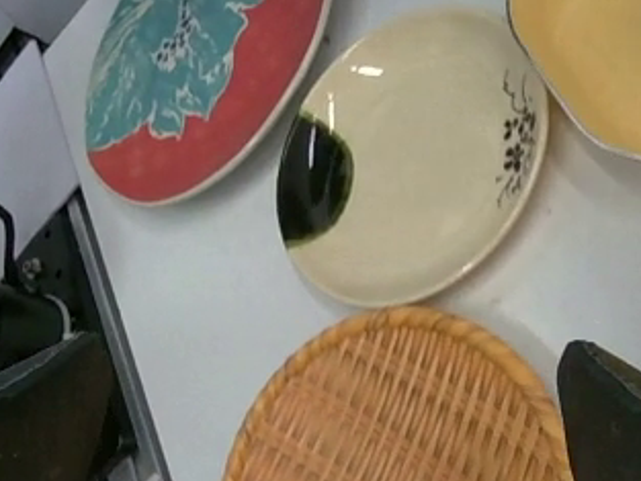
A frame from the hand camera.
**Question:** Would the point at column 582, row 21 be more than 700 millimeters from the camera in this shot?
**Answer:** no

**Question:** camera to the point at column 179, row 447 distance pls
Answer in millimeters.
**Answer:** 436

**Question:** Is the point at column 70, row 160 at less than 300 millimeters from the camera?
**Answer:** no

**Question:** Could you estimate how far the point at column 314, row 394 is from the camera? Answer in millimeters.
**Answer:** 365

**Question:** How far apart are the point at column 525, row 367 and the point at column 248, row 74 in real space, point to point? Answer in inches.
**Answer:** 10.3

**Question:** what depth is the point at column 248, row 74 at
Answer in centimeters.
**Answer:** 48.1

